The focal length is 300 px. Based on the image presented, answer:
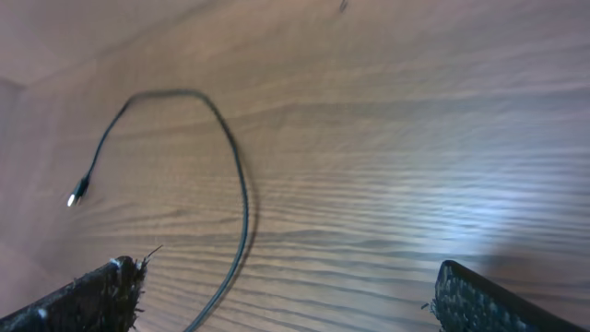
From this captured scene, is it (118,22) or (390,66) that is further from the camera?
(118,22)

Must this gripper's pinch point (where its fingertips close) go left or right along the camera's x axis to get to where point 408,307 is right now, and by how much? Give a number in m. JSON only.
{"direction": "right", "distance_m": 0.067}

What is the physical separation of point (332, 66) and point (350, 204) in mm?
112

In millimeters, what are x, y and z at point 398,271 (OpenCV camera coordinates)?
(64, 64, 179)

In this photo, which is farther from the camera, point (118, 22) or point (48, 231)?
point (48, 231)

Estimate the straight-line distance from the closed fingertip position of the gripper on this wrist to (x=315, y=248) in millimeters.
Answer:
122

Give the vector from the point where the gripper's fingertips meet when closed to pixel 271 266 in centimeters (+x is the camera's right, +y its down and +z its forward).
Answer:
(-1.6, 4.4, 13.6)

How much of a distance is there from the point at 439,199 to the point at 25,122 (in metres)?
0.934

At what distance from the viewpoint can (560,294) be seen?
138 mm

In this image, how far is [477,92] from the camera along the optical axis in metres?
0.177

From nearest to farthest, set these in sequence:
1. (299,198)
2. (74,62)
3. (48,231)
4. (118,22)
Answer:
(299,198)
(118,22)
(48,231)
(74,62)

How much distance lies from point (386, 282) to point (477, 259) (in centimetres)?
5.2

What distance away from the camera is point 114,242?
36.7cm

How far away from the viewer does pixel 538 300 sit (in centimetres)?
14.2

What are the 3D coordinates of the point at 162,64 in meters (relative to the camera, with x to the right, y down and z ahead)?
(-0.175, -0.135, 0.400)

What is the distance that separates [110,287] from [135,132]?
14.62 inches

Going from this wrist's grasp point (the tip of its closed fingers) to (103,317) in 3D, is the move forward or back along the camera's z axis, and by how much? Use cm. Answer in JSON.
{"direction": "back", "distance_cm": 2.0}

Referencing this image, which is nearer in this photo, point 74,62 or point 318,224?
point 318,224

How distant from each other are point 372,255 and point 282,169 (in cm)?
9.8

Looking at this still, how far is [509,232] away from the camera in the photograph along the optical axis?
15.4 cm

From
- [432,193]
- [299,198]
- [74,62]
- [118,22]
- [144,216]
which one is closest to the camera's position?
[432,193]

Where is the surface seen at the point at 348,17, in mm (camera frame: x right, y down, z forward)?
(46, -121, 244)

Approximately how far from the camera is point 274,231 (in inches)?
9.34

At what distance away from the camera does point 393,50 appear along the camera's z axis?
21.4cm

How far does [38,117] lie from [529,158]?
34.77 inches

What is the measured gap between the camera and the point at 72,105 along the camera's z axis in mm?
563

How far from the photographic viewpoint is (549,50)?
16.2cm
